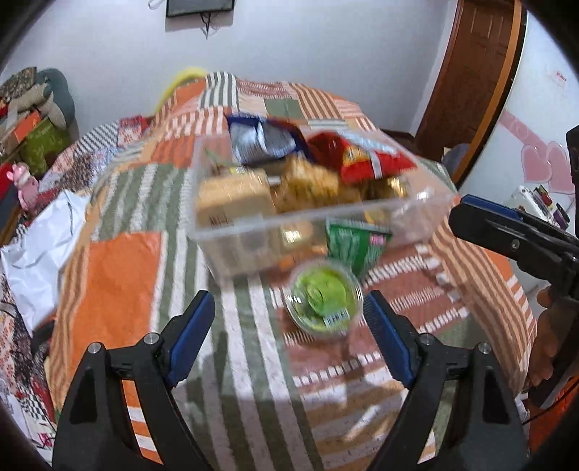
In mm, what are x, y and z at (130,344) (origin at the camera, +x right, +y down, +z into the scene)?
(-131, 90, 131)

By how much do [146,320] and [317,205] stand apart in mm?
183

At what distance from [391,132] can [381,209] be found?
2.24 m

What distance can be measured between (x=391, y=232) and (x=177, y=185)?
24.7 cm

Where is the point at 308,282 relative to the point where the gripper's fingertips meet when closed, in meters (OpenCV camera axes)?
(0.013, -0.002, 0.020)

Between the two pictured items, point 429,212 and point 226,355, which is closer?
point 226,355

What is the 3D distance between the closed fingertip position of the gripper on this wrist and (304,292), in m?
0.02

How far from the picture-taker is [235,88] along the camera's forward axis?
0.52 metres

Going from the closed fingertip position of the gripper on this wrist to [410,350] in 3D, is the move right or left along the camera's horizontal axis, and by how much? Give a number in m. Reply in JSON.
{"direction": "right", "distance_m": 0.044}

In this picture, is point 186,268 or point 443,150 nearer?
point 186,268

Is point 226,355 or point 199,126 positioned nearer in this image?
point 226,355

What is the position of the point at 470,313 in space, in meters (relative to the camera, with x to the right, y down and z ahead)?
(0.191, 0.085, 0.167)

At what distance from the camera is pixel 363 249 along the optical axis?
165mm

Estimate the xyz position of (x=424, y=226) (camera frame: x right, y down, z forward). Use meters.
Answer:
(0.149, -0.008, 0.215)

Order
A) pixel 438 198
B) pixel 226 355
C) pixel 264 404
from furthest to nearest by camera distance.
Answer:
pixel 438 198
pixel 226 355
pixel 264 404

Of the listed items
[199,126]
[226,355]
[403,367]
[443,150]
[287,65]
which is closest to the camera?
[403,367]

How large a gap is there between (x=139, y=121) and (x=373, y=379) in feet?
3.33

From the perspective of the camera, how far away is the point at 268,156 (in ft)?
0.64

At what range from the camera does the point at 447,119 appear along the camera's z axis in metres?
1.45

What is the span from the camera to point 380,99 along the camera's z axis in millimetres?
1590

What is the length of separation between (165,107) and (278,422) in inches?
32.50

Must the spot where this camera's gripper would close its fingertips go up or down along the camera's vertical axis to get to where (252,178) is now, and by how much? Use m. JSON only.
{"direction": "up", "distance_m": 0.074}

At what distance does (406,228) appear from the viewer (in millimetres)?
206

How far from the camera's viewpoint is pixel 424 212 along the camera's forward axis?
190 mm

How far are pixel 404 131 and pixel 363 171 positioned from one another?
2367 mm

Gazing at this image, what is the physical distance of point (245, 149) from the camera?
205 mm

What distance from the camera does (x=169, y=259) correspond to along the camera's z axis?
0.659 feet
